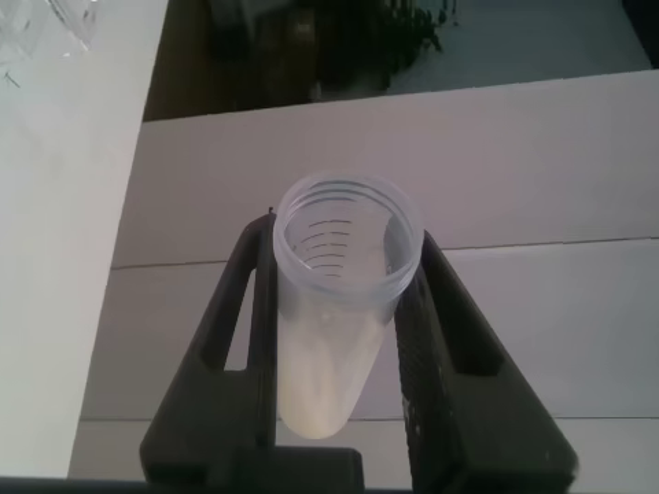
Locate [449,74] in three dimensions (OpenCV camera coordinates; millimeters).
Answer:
(983, -1422, 3768)

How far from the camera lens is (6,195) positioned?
256 mm

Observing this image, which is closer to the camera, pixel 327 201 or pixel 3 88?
pixel 327 201

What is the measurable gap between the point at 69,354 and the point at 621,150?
1295 mm

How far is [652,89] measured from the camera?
117.9cm

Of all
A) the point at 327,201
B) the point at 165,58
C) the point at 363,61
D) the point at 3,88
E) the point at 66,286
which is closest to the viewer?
the point at 327,201

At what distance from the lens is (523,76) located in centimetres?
372.6

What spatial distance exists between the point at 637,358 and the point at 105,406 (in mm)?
1217

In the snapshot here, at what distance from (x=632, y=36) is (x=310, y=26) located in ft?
8.722

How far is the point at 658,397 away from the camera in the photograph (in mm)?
988

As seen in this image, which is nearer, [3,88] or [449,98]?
[3,88]

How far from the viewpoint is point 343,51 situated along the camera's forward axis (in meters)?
3.838

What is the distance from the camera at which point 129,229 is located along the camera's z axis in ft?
3.844

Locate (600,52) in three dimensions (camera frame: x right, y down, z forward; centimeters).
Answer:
(218.1, -156.9, 376.0)

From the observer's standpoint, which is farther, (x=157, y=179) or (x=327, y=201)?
(x=157, y=179)

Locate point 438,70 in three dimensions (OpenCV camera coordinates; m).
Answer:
(0.900, -1.468, 3.793)

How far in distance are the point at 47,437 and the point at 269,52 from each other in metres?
3.220

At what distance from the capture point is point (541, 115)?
3.891ft

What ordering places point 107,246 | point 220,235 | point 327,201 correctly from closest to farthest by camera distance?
point 327,201 < point 107,246 < point 220,235

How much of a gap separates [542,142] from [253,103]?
8.699 feet

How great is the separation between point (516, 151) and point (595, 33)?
3506 millimetres

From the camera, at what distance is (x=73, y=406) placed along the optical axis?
303mm

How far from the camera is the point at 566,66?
3.730 metres
